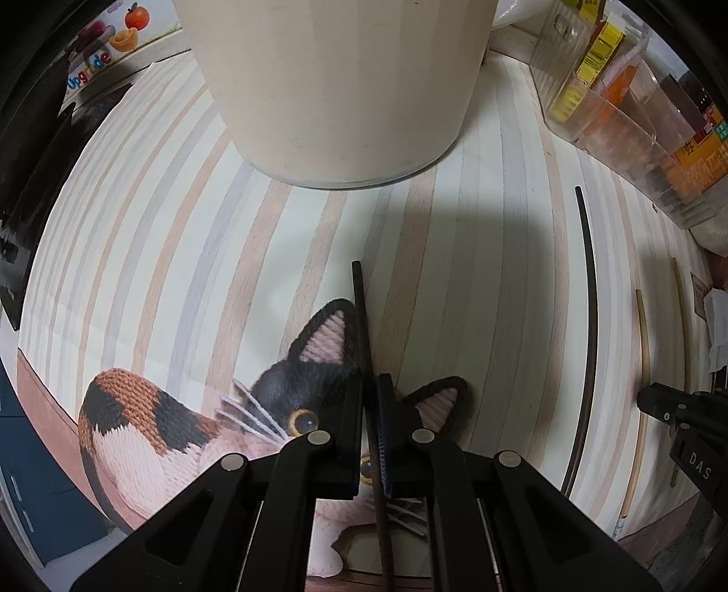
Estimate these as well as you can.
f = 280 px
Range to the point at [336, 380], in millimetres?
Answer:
129 mm from the camera.
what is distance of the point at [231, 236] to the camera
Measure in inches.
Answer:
It's about 5.6 in away.
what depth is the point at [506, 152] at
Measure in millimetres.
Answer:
156 mm or so.
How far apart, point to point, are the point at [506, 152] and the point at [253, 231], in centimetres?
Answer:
I'd say 17.5 cm.
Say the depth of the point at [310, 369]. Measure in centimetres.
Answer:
13.0 cm, roughly.
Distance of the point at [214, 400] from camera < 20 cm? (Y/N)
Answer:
Y
